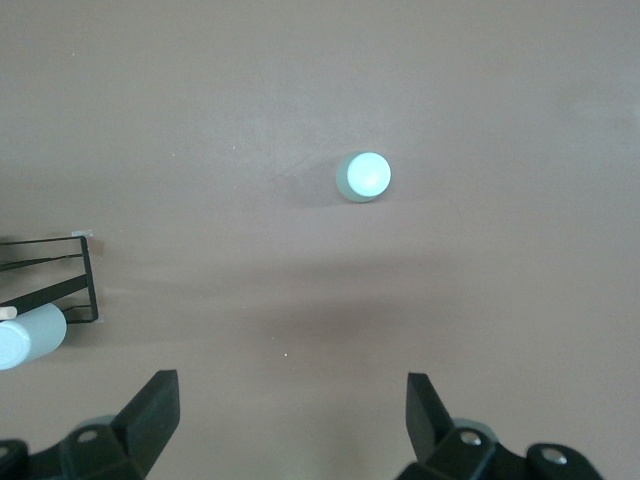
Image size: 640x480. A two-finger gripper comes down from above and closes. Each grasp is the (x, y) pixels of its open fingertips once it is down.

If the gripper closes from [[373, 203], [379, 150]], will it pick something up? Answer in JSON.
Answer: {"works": true}

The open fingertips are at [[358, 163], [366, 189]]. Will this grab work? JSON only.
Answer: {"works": false, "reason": "too_narrow"}

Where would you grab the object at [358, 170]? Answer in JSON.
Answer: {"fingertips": [[353, 148], [371, 204]]}

